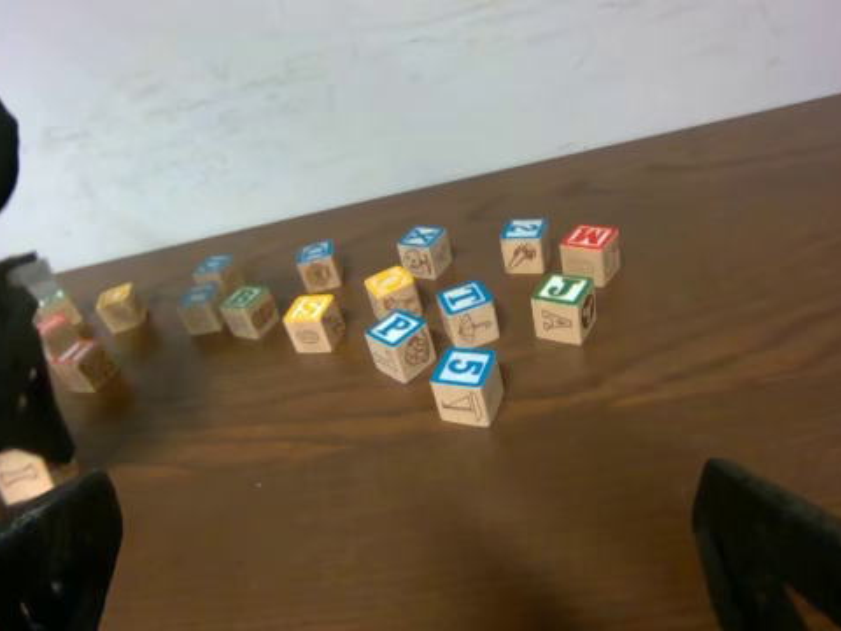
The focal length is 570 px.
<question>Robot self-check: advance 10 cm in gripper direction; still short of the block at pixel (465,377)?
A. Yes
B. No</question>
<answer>A</answer>
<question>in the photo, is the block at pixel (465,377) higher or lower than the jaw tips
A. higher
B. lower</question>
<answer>A</answer>
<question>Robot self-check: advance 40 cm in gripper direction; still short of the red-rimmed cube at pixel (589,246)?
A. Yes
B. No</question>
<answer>B</answer>
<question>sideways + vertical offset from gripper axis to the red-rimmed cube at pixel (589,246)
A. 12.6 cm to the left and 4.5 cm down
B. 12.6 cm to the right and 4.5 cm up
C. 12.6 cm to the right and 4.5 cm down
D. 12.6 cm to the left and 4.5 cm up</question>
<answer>C</answer>
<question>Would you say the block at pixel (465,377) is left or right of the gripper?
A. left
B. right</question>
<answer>B</answer>
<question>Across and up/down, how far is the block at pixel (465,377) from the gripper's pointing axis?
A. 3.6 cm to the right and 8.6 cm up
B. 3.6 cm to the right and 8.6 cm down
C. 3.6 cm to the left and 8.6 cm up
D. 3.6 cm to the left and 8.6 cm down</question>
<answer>B</answer>
